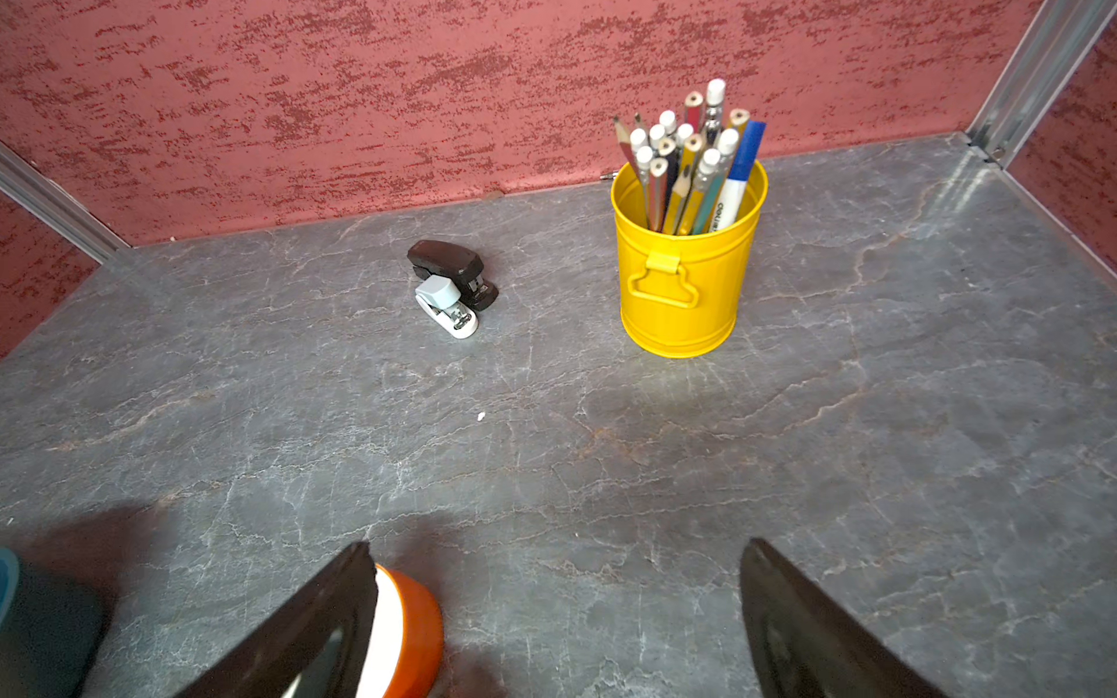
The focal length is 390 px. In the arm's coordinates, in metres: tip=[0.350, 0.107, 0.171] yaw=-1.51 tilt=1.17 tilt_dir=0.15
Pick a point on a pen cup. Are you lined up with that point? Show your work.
Pen cup: pixel (680, 274)
Where the gripper would land if lowered vertically: (615, 636)
Offset right in the image ≈ 0.063 m
Offset up in the image ≈ 0.154 m
Image right, in the arm's axes = (cos(yaw), sin(yaw)) = (cos(-1.51), sin(-1.51)) = (0.061, -0.998)
Image up, in the arm's axes = (-sin(yaw), cos(yaw)) = (0.998, 0.061)
Move = offset right × image right + offset up × image up = 0.063 × (0.061, -0.998) + 0.154 × (0.998, 0.061) = (0.158, -0.053) m
Goal = tip + move = (0.350, 0.107) + (0.158, -0.053) = (0.508, 0.054) m
Distance to move = √(0.158² + (-0.053)²) = 0.167 m
Lined up (within 0.02 m)? 0.167 ≥ 0.02, so no
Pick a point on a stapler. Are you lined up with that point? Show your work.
Stapler: pixel (440, 257)
Where the gripper would land if lowered vertically: (615, 636)
Offset right in the image ≈ -0.131 m
Offset up in the image ≈ 0.266 m
Image right, in the arm's axes = (cos(yaw), sin(yaw)) = (cos(-1.51), sin(-1.51)) = (0.061, -0.998)
Image up, in the arm's axes = (-sin(yaw), cos(yaw)) = (0.998, 0.061)
Move = offset right × image right + offset up × image up = -0.131 × (0.061, -0.998) + 0.266 × (0.998, 0.061) = (0.257, 0.147) m
Goal = tip + move = (0.350, 0.107) + (0.257, 0.147) = (0.607, 0.254) m
Distance to move = √(0.257² + 0.147²) = 0.296 m
Lined up (within 0.02 m)? 0.296 ≥ 0.02, so no
